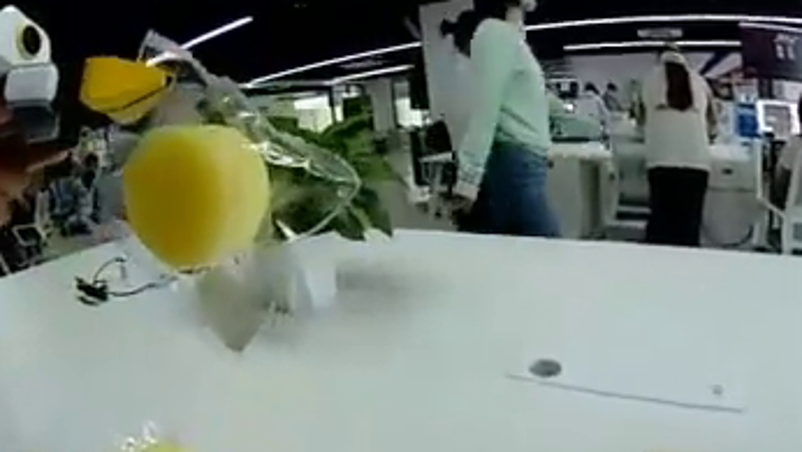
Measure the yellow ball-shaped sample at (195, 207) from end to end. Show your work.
Actual size ≈ 6.8 cm
Edge pixels: (195, 126), (195, 265)
Size in the image = 265 - 126 = 139 px
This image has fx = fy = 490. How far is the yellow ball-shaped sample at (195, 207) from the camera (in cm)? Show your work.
Distance from the camera = focal length · actual size / size in the image = 490 · 6.8 / 139 = 24.0 cm
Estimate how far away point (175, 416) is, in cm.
53.8
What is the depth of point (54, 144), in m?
0.260
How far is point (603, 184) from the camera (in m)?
2.988
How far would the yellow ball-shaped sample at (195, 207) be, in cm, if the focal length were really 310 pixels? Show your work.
Distance from the camera = focal length · actual size / size in the image = 310 · 6.8 / 139 = 15.2 cm
